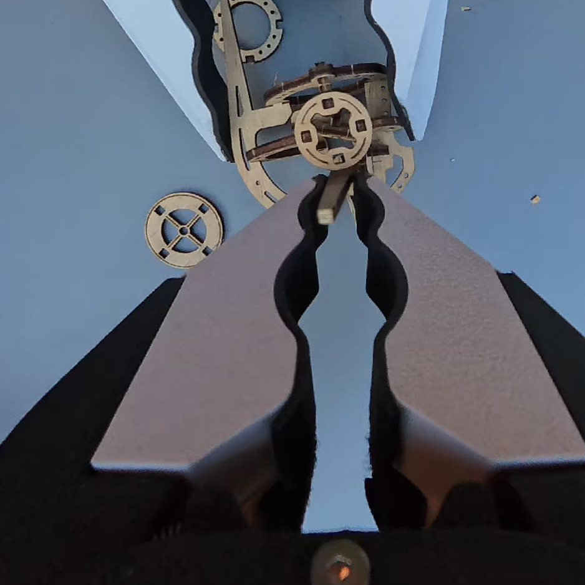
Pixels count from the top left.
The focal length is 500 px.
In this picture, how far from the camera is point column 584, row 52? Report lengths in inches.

About 6.6 inches from the camera.

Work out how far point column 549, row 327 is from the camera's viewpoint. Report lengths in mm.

81 millimetres from the camera.

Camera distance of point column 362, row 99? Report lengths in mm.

Looks like 156 millimetres.

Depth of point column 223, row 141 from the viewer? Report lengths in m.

About 0.163 metres.

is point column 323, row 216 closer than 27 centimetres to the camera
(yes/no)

Yes

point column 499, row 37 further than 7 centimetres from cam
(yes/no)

Yes

